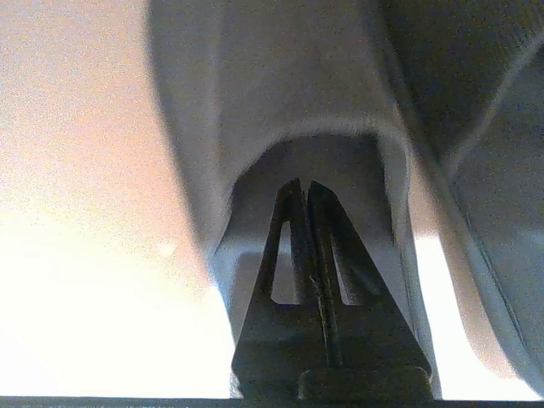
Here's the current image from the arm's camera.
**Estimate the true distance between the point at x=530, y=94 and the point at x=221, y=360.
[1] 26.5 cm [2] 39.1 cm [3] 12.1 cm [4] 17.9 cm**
4

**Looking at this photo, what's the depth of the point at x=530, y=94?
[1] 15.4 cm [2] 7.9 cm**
1

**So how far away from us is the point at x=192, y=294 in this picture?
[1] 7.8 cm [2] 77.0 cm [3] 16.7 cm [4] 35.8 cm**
3

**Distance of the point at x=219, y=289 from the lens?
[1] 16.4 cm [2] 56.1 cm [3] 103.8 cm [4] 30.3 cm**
1

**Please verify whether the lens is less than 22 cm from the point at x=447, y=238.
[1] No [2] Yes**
2

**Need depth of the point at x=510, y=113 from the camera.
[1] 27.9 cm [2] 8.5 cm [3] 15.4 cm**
3

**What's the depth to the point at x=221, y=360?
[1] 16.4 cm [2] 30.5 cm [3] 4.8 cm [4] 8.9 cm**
1

